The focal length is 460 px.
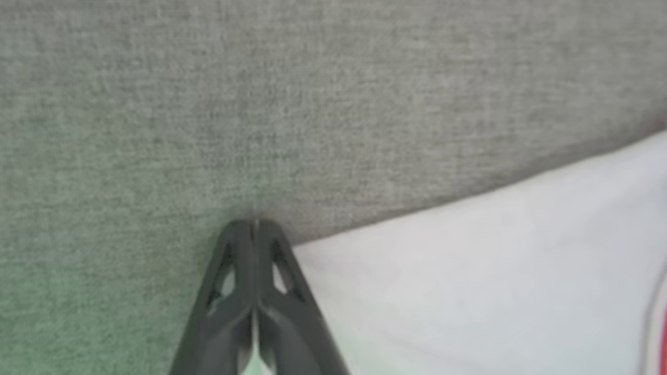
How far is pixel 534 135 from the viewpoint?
12.4 cm

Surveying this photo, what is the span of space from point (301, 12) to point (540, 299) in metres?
0.093

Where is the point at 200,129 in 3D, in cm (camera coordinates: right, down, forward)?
(-2.9, -1.3, 9.5)

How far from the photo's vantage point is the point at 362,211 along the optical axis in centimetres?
11.2

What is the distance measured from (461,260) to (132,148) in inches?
3.16

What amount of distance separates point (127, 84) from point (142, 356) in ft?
0.201

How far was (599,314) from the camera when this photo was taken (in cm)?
13.4

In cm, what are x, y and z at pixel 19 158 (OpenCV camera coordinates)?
(-6.3, -0.6, 8.3)

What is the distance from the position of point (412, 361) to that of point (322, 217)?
0.042 m

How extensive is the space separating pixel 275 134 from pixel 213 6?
1.20 inches

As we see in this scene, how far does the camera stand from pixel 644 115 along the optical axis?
0.136 m

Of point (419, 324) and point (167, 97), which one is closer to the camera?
point (167, 97)

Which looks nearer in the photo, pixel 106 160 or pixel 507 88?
pixel 106 160

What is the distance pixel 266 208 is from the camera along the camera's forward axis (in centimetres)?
10.3

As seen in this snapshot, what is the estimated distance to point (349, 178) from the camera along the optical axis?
109 millimetres

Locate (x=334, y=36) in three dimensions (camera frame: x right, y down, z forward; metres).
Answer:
(0.000, -0.034, 0.102)

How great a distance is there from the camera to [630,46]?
0.131m

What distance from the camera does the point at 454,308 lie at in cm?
11.9

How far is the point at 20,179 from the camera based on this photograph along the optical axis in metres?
0.084

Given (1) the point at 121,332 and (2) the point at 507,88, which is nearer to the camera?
(1) the point at 121,332

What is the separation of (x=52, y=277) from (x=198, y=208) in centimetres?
3.4
